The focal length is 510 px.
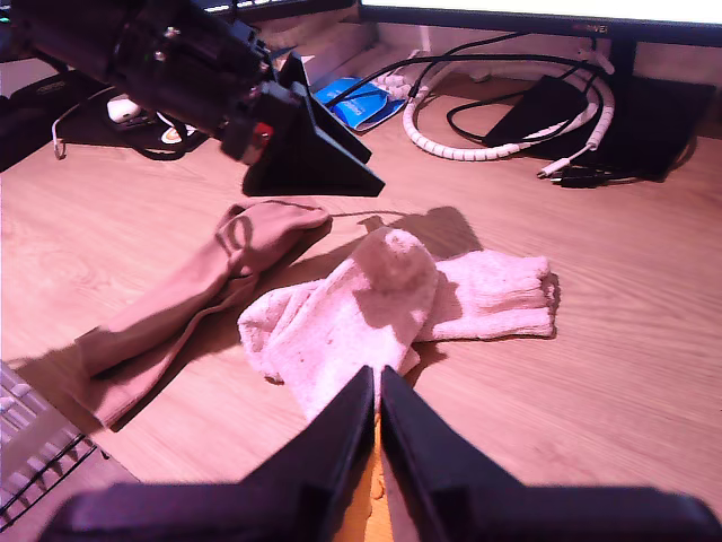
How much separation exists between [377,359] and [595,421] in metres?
0.142

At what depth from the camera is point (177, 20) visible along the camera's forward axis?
255 millimetres

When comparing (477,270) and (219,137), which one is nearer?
(219,137)

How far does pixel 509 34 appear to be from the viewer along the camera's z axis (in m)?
0.589

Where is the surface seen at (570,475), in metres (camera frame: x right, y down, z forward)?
(0.115, 0.115, 0.293)

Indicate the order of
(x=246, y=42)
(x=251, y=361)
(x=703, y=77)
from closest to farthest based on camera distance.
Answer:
(x=246, y=42) → (x=251, y=361) → (x=703, y=77)

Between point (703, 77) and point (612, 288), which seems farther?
point (703, 77)

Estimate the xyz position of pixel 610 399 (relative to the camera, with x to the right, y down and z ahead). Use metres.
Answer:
(0.152, 0.078, 0.321)

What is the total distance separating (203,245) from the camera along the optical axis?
1.585ft

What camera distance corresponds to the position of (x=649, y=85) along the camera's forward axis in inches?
21.64

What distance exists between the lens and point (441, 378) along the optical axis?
35.5 centimetres

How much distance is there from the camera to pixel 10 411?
3.843 ft

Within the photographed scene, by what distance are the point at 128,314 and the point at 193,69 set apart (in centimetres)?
25.1

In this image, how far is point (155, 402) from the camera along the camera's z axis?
0.390 m

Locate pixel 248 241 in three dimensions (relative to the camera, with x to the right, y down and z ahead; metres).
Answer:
(-0.106, -0.029, 0.453)

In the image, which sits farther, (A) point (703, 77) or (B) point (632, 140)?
(A) point (703, 77)

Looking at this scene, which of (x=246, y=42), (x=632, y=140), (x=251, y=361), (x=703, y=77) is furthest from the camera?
(x=703, y=77)

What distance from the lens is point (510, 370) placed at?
1.147 feet

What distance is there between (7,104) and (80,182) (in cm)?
28.8

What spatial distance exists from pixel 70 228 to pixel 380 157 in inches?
14.46

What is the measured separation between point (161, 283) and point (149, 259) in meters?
0.065

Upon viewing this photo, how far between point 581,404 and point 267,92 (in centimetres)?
26.0

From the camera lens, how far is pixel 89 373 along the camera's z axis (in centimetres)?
41.1
